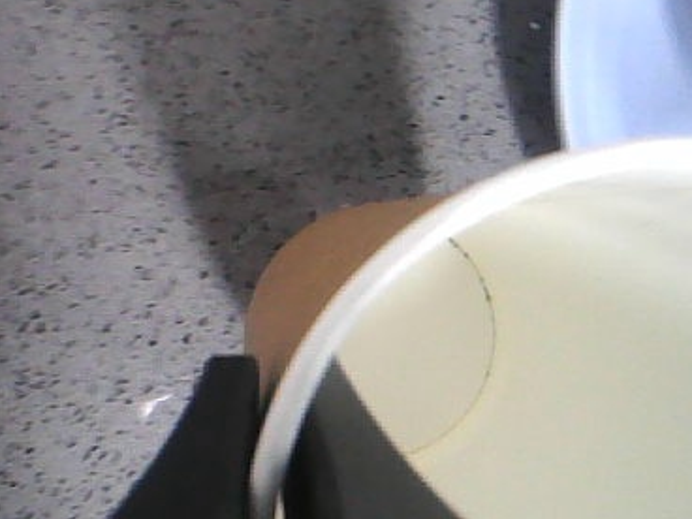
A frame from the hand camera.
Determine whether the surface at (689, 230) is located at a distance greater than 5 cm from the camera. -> Yes.
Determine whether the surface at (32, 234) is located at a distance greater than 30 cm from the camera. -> No.
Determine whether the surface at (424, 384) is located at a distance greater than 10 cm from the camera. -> Yes.
